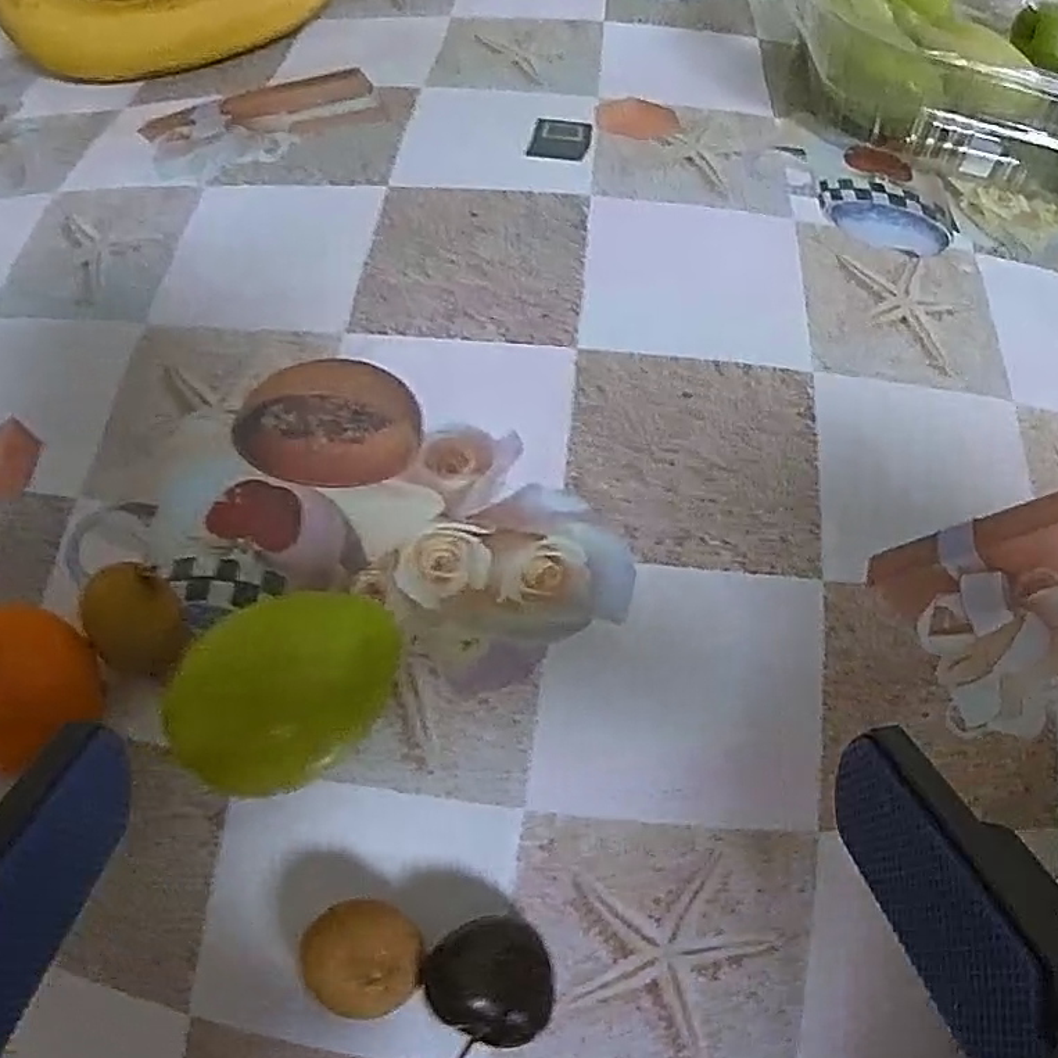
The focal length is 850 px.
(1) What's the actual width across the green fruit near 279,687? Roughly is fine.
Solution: around 36 millimeters
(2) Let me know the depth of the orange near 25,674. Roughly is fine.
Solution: around 166 millimeters
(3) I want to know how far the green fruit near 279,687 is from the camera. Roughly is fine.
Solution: around 161 millimeters
